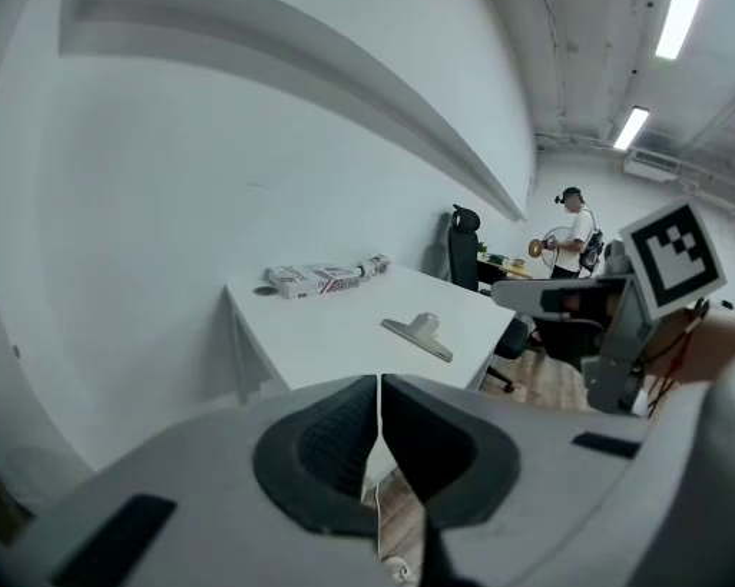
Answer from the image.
Checking: how far is the surface at (252,312) from my camera right now (cm)? Return JSON. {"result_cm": 46.2}
quick q: the surface at (443,365) under 21cm from the cam? Return JSON. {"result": false}
Which of the two, the surface at (366,222) or the surface at (399,297), is further from the camera? Return JSON. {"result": "surface at (366,222)"}
In terms of depth, which comes first from the camera: the surface at (298,181) or the surface at (427,241)? Return JSON. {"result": "surface at (298,181)"}
